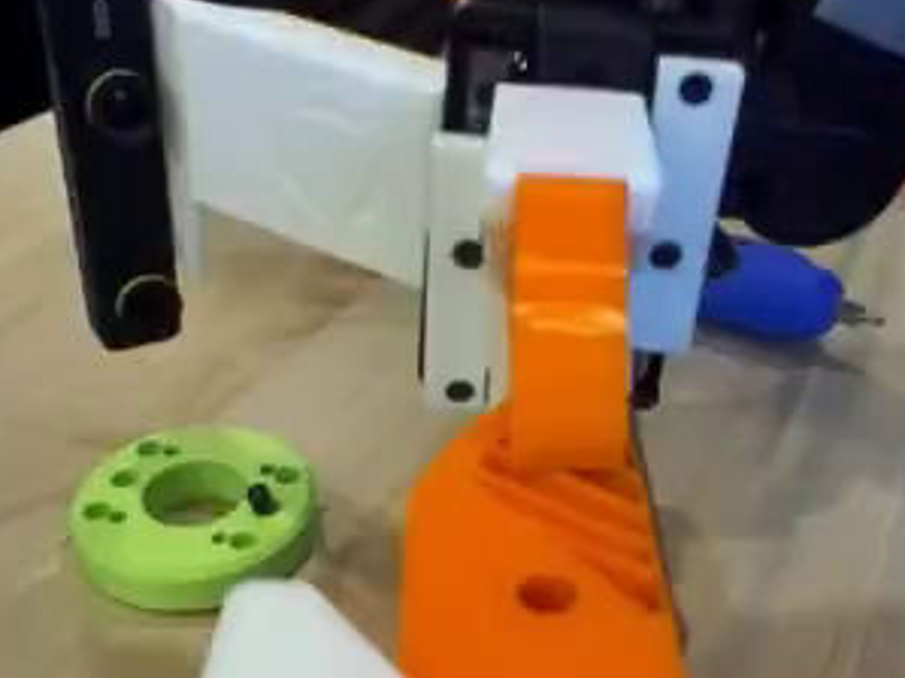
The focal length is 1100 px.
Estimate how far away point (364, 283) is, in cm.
58.3
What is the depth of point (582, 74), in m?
0.241
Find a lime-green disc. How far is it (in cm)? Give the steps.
Location: (195, 513)
Edges: (71, 519), (316, 519)
Size in the image = 316 - 71 = 245 px
Real size ≈ 8.7 cm
Depth = focal length * real size / size in the image = 1100 * 8.7 / 245 = 39.1 cm
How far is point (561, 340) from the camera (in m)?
0.177
